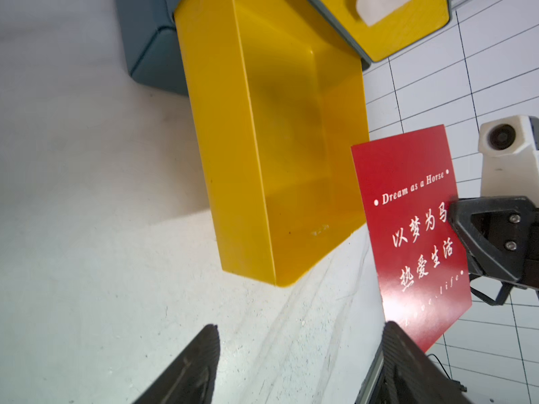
**How far the fingers are from the red postcard located at 404,164? Round it.**
0.11 meters.

